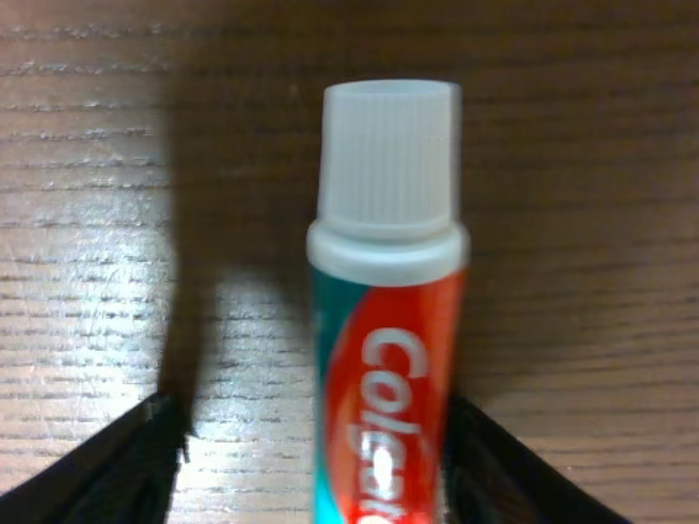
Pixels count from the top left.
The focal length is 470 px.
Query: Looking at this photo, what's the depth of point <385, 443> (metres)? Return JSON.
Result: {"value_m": 0.075}
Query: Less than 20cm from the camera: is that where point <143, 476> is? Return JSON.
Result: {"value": true}
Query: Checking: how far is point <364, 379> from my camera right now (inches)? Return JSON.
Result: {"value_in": 2.8}
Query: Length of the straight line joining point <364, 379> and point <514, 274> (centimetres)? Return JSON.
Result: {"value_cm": 3.5}
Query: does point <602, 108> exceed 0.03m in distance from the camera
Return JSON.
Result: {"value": true}
